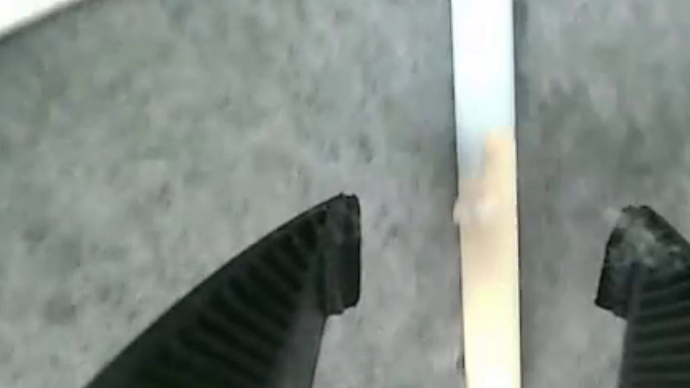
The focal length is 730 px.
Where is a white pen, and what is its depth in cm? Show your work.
Position in the image: (479, 35)
Edge pixels: (456, 143), (515, 141)
Apparent size = sqrt((515 - 456)^2 + (143 - 141)^2) = 59 px
Actual size ≈ 1.2 cm
Depth = focal length * actual size / apparent size = 730 * 1.2 / 59 = 14.8 cm
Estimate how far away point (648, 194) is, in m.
0.163
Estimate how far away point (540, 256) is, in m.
0.163
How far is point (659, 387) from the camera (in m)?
0.087
